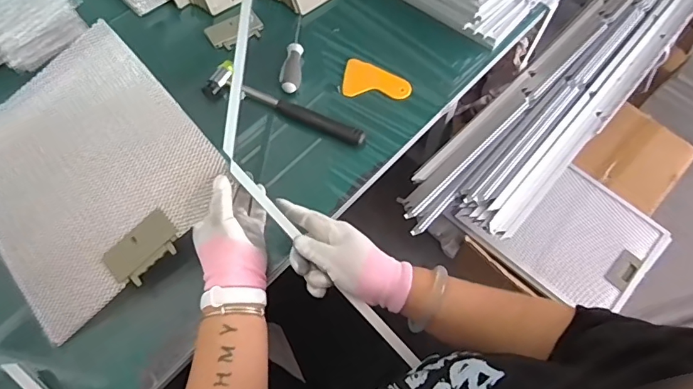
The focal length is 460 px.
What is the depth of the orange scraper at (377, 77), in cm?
70.2
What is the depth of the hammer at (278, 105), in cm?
66.1
